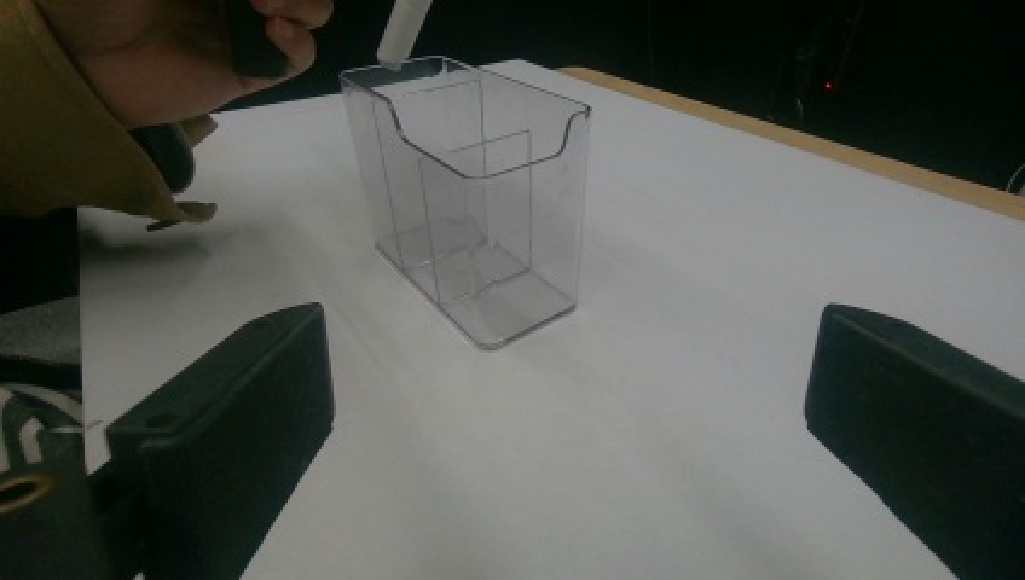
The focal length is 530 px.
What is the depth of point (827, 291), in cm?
28.5
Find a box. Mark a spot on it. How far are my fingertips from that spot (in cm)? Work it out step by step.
Where the fingertips would meet: pixel (553, 320), depth ≈ 11.2 cm
Box: pixel (438, 187), depth ≈ 21.2 cm
Forward = object depth - fingertip depth = 21.2 - 11.2 = 10.0 cm
Right of the fingertips ≈ -3.8 cm
Down from the fingertips ≈ -4.8 cm
Straight-line distance = sqrt(forward^2 + right^2 + down^2) = sqrt(10.0^2 + (-3.8)^2 + (-4.8)^2) = 11.7 cm
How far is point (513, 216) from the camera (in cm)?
21.4
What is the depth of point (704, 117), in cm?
57.2
